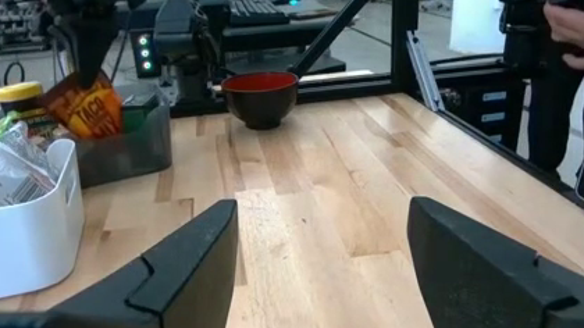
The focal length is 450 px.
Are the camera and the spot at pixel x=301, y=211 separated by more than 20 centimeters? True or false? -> true
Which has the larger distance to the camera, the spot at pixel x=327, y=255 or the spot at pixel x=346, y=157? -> the spot at pixel x=346, y=157
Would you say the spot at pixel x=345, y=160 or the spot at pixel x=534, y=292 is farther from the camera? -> the spot at pixel x=345, y=160
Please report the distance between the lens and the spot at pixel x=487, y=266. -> 7 centimeters
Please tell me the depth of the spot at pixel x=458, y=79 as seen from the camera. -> 82 centimeters
